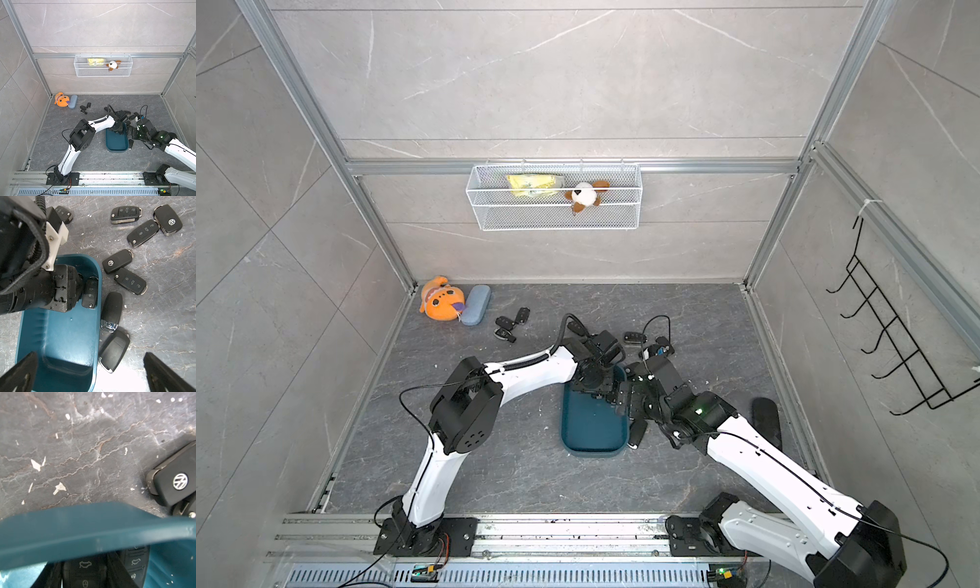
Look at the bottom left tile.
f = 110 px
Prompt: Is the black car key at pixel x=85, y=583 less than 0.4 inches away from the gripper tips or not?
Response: no

